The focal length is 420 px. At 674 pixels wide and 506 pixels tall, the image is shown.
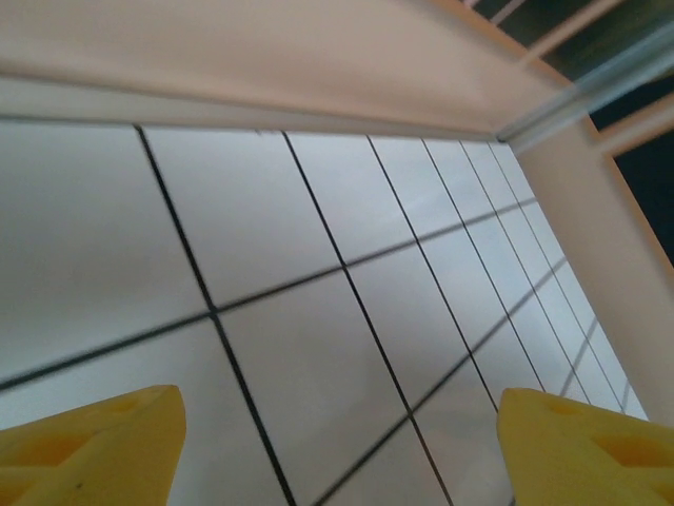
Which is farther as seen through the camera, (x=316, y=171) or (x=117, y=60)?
(x=316, y=171)

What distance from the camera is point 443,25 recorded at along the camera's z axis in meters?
0.304

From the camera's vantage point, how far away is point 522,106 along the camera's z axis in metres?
0.596

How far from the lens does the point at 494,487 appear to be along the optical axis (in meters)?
0.288

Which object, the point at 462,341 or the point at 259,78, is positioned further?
the point at 462,341

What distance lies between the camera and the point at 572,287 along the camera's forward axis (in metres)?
0.595

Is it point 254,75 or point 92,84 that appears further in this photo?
point 254,75

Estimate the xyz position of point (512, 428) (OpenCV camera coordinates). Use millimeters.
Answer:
(37, 37, 87)

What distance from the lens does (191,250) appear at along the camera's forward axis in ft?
0.644

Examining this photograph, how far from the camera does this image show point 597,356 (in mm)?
557

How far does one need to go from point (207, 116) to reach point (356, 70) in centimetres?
12.6

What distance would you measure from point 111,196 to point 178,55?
86mm

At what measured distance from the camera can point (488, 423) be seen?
0.313 meters

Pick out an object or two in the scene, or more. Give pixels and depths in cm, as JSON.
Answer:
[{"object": "corner post", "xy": [605, 84], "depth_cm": 60.2}, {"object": "wall", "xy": [263, 64], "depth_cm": 25.2}]

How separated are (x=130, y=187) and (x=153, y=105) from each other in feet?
0.176

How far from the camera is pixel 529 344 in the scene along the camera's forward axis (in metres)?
0.419

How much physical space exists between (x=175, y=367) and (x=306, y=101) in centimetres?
21.4

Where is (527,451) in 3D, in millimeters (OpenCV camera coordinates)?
(38, 39, 82)
